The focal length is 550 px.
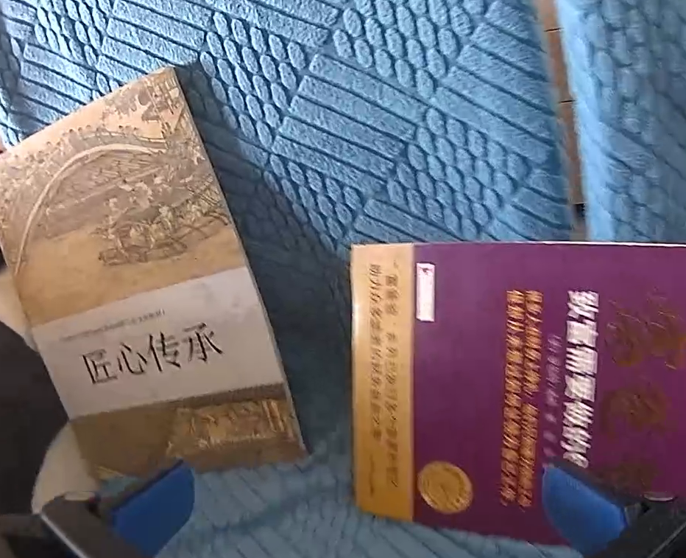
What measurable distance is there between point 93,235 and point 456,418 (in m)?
0.240

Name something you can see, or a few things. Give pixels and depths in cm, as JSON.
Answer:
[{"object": "purple book", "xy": [566, 387], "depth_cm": 23.3}, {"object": "blue sofa", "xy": [330, 24], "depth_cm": 25.5}]

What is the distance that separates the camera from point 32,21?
283mm

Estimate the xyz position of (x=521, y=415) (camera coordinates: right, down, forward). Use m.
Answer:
(0.084, 0.063, 0.243)

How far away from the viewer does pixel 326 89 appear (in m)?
0.272

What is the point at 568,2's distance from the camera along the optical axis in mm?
183

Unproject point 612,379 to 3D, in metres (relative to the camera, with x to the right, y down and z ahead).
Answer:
(0.120, 0.043, 0.222)

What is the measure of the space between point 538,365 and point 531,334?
1.5 centimetres

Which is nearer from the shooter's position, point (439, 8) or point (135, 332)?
point (439, 8)

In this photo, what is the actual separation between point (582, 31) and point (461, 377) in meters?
0.167

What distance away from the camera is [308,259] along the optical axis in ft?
1.067

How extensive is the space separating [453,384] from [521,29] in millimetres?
171

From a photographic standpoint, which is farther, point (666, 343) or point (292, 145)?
point (292, 145)

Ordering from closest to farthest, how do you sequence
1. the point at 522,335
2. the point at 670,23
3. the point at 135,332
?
the point at 670,23 → the point at 522,335 → the point at 135,332

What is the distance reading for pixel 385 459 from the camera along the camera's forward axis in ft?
0.918

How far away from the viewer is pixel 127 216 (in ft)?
1.026

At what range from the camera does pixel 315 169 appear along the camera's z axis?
0.295 metres

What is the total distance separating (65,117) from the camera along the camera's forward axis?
0.986 feet
